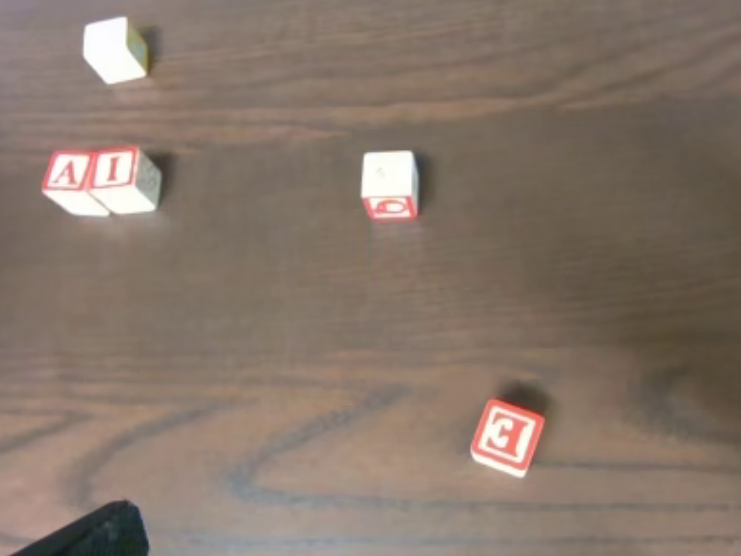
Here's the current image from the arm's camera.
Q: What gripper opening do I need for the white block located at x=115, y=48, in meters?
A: 0.042 m
